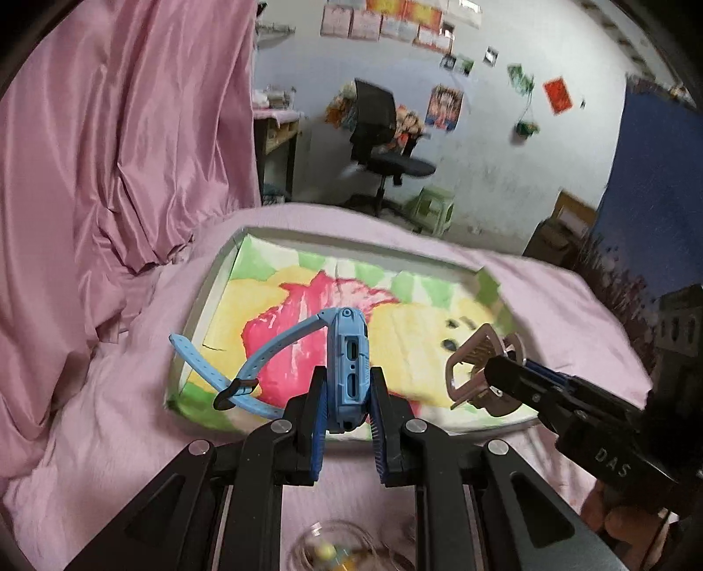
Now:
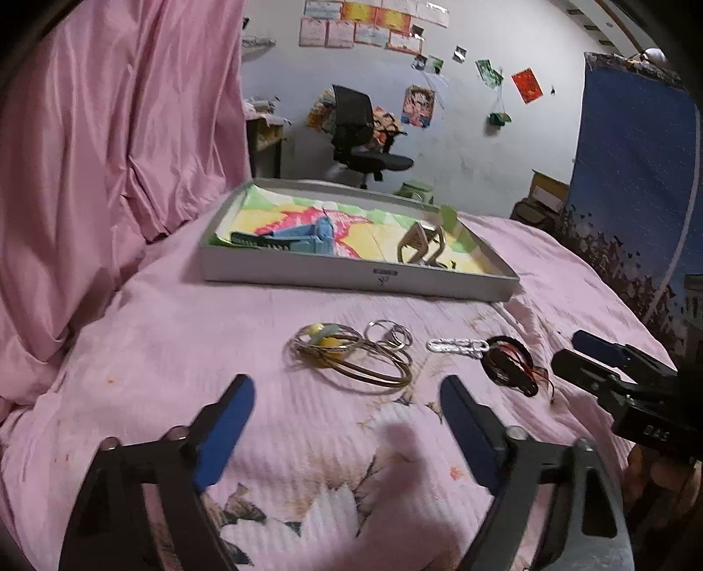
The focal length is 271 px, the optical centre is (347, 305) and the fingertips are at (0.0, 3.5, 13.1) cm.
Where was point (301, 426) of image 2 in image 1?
out of view
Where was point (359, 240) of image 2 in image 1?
[380, 344]
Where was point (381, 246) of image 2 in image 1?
[408, 355]
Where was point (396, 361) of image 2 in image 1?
out of view
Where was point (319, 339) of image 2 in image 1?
[328, 566]
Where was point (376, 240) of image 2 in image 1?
[402, 343]
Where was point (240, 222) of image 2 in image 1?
[226, 308]
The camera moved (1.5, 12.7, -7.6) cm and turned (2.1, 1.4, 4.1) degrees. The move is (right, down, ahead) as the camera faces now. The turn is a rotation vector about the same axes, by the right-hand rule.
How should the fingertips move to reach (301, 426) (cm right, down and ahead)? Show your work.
Match in image 1: out of view, so can't triangulate
Depth by eye: about 11.5 cm
Right of the camera: about -2.1 cm
Down from the camera: about 5.6 cm
From the fingertips = (right, down, depth) - fingertips = (-2.1, 5.6, 11.5) - (0.0, 3.5, 13.1) = (-2.1, 2.1, -1.6) cm
Between the fingers? maybe
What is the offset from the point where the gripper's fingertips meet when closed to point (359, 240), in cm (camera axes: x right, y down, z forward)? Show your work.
Match in image 1: (380, 344)
Lens distortion: small
With the camera's turn undone = (380, 344) rotated by (-2.1, -1.4, -4.1) degrees = (377, 352)
Shift in y = 352 - 240 = 112 px
Pixels from centre = 352 - 305 = 47 px
Depth = (focal length * move down - pixels from centre * move ahead) / shift = (271 * 12.7 - 47 * (-7.6)) / 112 = (3441.7 - (-357.2)) / 112 = 3798.9 / 112 = 33.9 cm
Right of the camera: about 1.5 cm
Down from the camera: about -8.3 cm
From the fingertips = (right, down, depth) - fingertips = (1.5, -8.3, 33.9) - (0.0, 3.5, 13.1) = (1.5, -11.8, 20.8) cm
Between the fingers? no
